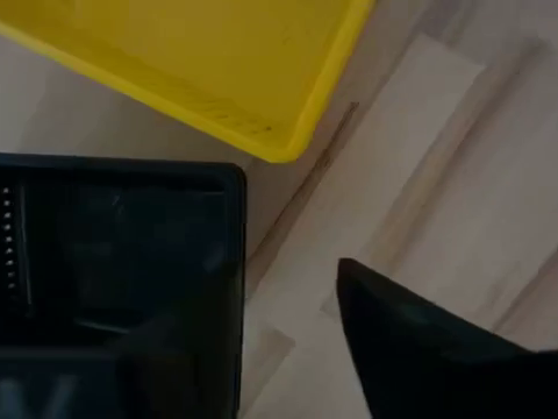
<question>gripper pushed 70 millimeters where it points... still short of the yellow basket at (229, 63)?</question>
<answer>Yes</answer>
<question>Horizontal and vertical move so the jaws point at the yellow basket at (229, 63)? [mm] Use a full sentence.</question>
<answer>Aiming the tool tip at the yellow basket at (229, 63) without moving forward requires 32 millimeters left and 63 millimeters up.</answer>
